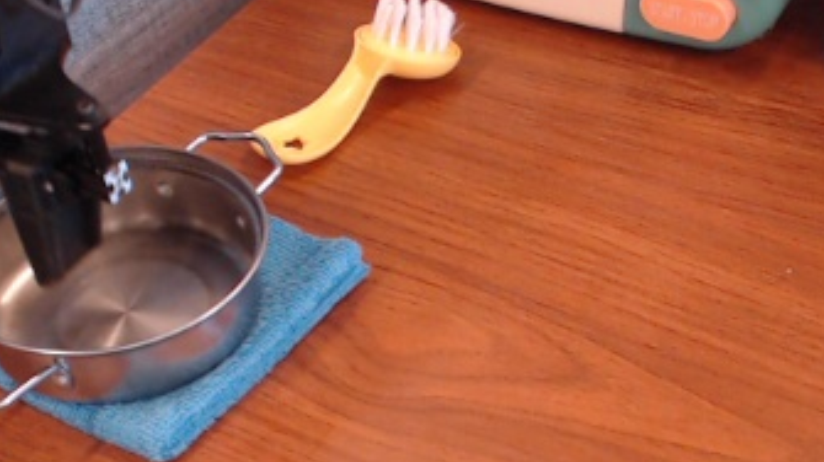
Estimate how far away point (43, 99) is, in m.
0.448
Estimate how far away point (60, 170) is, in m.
0.456
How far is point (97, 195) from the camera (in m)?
0.456
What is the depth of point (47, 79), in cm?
45.6
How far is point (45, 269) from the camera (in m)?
0.477
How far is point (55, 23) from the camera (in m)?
0.467
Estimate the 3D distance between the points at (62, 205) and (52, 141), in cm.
2.2
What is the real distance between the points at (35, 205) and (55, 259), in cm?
2.3
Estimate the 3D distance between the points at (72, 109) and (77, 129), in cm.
0.9
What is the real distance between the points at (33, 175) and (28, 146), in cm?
1.1
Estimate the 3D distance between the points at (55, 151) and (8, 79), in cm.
2.7
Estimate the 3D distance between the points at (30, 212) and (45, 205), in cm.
0.7
